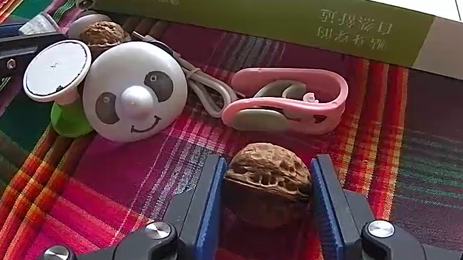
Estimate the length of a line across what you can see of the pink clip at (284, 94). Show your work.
True span: about 2.6 cm
Opposite edges: (283, 131), (286, 68)
Apparent span = sqrt((286 - 283)^2 + (131 - 68)^2) = 63 px
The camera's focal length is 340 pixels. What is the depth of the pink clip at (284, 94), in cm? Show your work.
Depth = focal length * true span / apparent span = 340 * 2.6 / 63 = 14.0 cm
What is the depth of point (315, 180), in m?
0.11
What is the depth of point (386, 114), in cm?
14.7
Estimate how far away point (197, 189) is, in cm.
9.8
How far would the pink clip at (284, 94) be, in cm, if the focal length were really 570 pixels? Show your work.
Depth = focal length * true span / apparent span = 570 * 2.6 / 63 = 23.5 cm
